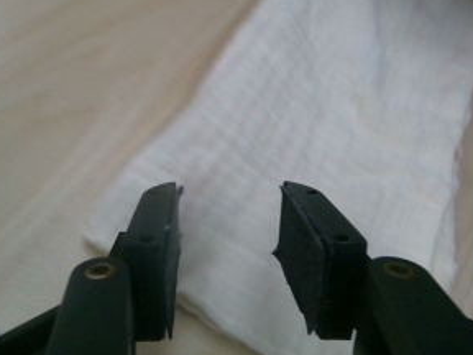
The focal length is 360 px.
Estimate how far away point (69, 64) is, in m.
0.160
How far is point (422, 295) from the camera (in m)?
0.061
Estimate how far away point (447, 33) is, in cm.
23.9
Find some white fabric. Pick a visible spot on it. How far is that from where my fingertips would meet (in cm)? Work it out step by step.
Where the fingertips would meet: at (225, 212), depth ~ 11.4 cm
White fabric: at (327, 110), depth ~ 18.3 cm
Ahead = object depth - fingertip depth = 18.3 - 11.4 = 6.9 cm
Right of the fingertips ~ 5.8 cm
Down from the fingertips ~ -4.8 cm
Distance = sqrt(ahead**2 + right**2 + down**2) = sqrt(6.9**2 + 5.8**2 + (-4.8)**2) = 10.2 cm
